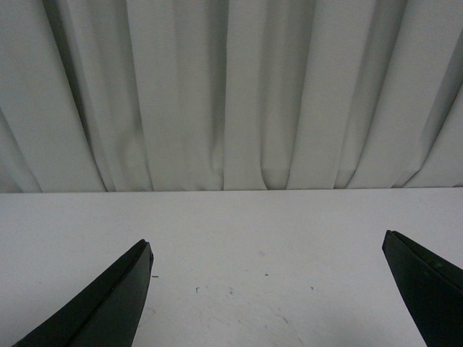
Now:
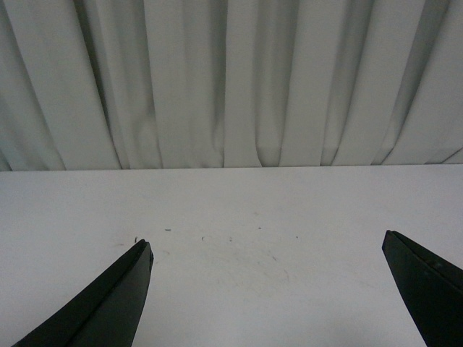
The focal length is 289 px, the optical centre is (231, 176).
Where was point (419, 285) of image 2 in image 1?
on the gripper
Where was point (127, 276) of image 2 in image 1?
on the gripper
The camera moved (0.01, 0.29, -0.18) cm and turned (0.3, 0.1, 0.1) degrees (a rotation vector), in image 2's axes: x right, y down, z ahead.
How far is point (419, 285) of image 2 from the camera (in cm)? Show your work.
In image 1: it moves with the camera, so can't triangulate
Depth by eye ~ 8.4 cm
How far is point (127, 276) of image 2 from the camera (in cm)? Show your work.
In image 1: it moves with the camera, so can't triangulate
Depth by eye ~ 8.2 cm
